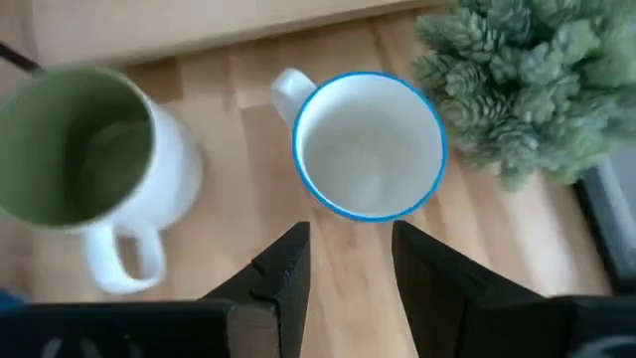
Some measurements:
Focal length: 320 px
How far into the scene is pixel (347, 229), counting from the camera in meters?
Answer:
0.275
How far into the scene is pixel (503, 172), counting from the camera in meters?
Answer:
0.204
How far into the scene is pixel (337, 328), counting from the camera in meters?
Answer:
0.260
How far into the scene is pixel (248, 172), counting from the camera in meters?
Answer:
0.275
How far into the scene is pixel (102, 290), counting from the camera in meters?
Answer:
0.248
